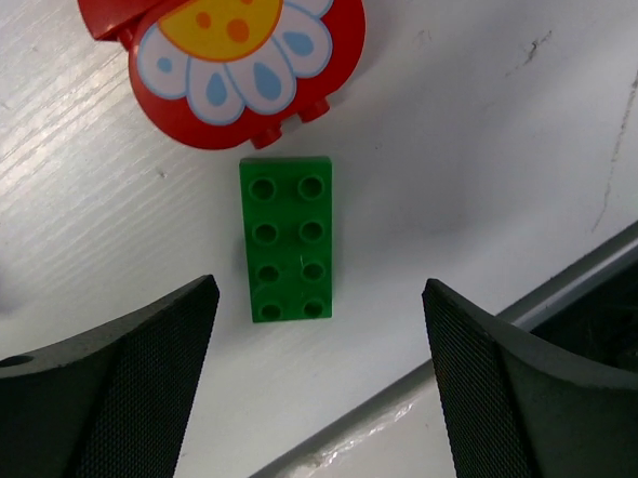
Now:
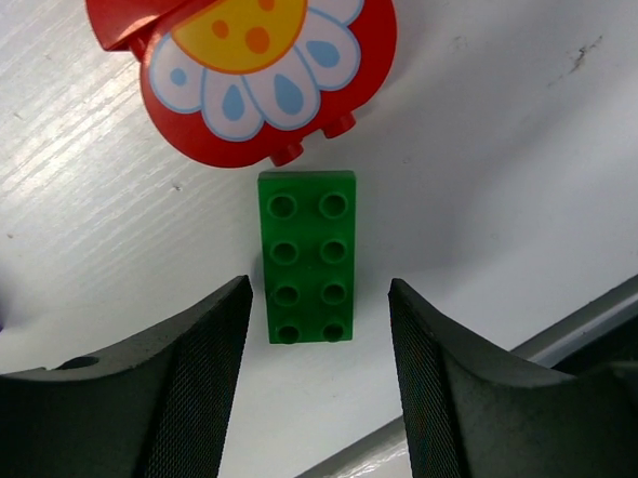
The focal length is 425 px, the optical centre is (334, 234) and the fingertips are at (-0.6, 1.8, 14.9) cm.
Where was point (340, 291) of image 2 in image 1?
[318, 269]
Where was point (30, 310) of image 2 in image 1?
[17, 298]
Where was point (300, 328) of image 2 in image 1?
[281, 306]
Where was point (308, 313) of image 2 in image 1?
[289, 291]
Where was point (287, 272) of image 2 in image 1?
[268, 252]
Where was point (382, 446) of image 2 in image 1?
[363, 421]
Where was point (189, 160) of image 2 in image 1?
[175, 145]
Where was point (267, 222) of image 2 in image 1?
[249, 204]
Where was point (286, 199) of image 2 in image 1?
[266, 182]
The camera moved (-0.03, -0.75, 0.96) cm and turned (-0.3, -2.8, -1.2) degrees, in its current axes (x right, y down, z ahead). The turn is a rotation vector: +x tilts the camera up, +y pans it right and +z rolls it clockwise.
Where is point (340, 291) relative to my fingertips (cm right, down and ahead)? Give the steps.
Match in image 1: (318, 269)
Lens distortion: small
Without the rotation = (318, 269) rotated by (0.3, 2.8, 1.2) degrees = (338, 267)
Shift in y = 267 - 291 = -24 px
Pixels from centre = 267 - 234 = 33 px
Depth = (focal length × move down - pixels from centre × move ahead) / shift = (425 × (-0.75) - 33 × 0.96) / (-24) = (-318.75 - 31.68) / (-24) = -350.43 / (-24) = 14.6 cm
Right of the camera = (x - centre x) × depth / focal length = (340 - 334) × 14.6 / 425 = 0.2 cm
Down from the camera = (y - centre y) × depth / focal length = (291 - 234) × 14.6 / 425 = 2.0 cm
Offset = (right, down, depth) - fingertips = (0.2, 2.0, 14.6) - (-0.6, 1.8, 14.9) = (0.8, 0.2, -0.3) cm
Would closing now pinch that exact spot? yes
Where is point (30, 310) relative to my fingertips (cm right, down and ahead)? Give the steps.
Match in image 1: (17, 298)
Lens distortion: small
Without the rotation = (17, 298) rotated by (0.3, 2.8, 1.2) degrees = (47, 287)
Shift in y = 287 - 310 = -23 px
Pixels from centre = 287 - 234 = 53 px
Depth = (focal length × move down - pixels from centre × move ahead) / shift = (425 × (-0.75) - 53 × 0.96) / (-23) = (-318.75 - 50.88) / (-23) = -369.63 / (-23) = 16.1 cm
Right of the camera ≈ -11.7 cm
Down from the camera ≈ 3.0 cm
Offset = (right, down, depth) - fingertips = (-11.7, 3.0, 16.1) - (-0.6, 1.8, 14.9) = (-11.1, 1.2, 1.2) cm
Would closing now pinch that exact spot? no
